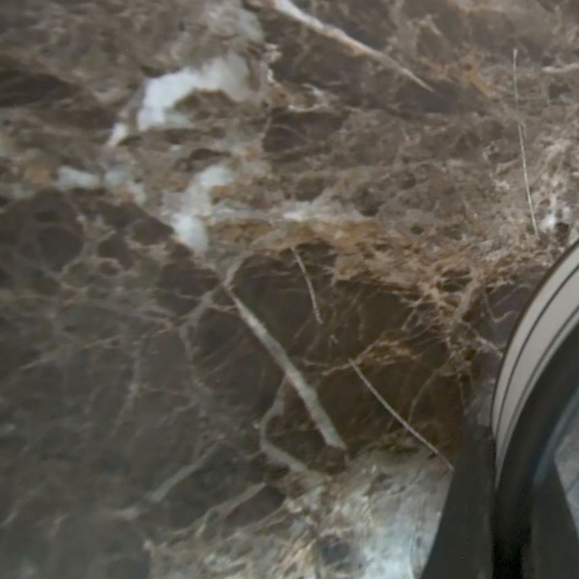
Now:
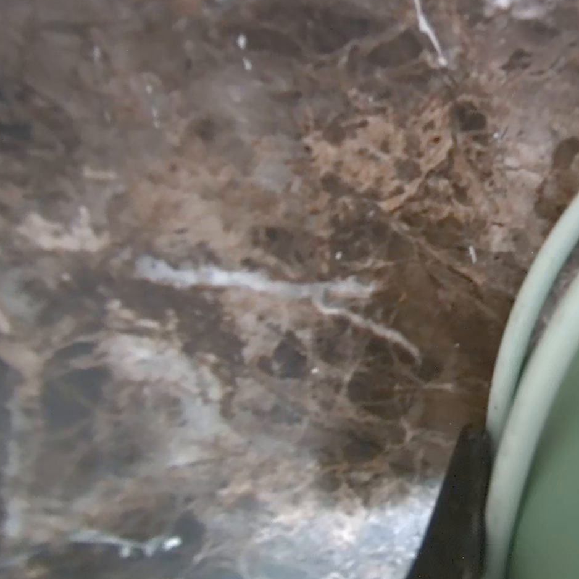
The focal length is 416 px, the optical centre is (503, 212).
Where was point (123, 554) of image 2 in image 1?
out of view
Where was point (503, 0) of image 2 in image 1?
out of view
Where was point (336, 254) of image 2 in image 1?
out of view
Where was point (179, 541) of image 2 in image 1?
out of view
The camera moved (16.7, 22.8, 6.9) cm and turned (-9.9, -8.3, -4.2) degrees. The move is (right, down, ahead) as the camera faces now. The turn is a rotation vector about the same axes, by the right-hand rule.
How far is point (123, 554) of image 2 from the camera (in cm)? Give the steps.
Same point in image 1: out of view, so can't triangulate
Depth by eye ≈ 9.1 cm
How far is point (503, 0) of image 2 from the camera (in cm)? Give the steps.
Same point in image 1: out of view, so can't triangulate
Depth by eye ≈ 9.1 cm
